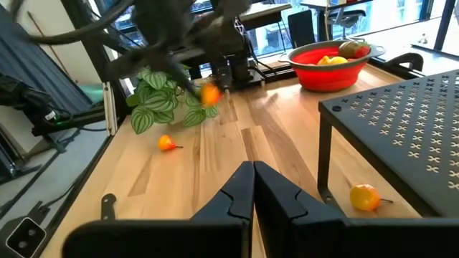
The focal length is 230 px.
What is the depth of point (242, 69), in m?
0.685
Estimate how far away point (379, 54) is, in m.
0.505
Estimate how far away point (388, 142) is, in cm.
18.1
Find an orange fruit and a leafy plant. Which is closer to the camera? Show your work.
Orange fruit: pixel (363, 196), depth ~ 27.8 cm
Leafy plant: pixel (158, 95), depth ~ 50.9 cm
Compare the depths: 27.8 < 50.9
Answer: orange fruit
